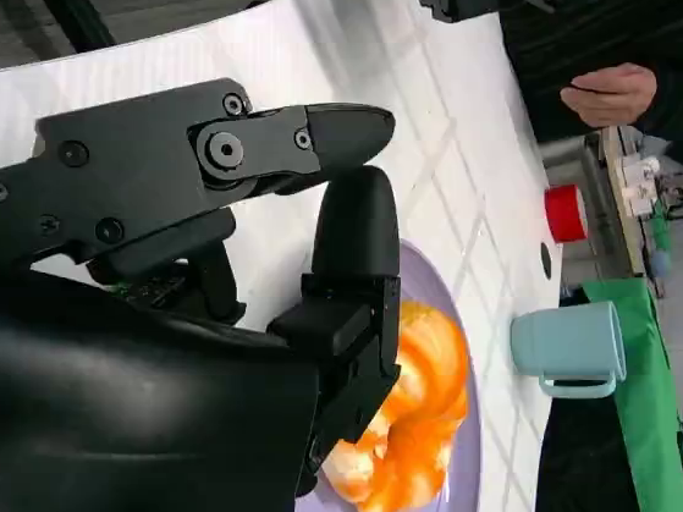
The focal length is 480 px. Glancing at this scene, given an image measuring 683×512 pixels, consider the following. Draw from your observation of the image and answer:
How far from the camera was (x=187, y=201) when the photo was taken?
0.087m

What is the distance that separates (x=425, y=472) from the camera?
0.961ft

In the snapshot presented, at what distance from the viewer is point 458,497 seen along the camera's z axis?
14.40 inches

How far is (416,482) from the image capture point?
11.35 inches

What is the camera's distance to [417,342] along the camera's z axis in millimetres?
277

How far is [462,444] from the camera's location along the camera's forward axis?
1.270ft

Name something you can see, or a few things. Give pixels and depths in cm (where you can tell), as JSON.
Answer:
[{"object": "mug", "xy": [567, 345]}, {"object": "plated bread", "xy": [414, 436], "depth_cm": 29.2}]

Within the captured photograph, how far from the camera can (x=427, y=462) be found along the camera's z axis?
294 millimetres
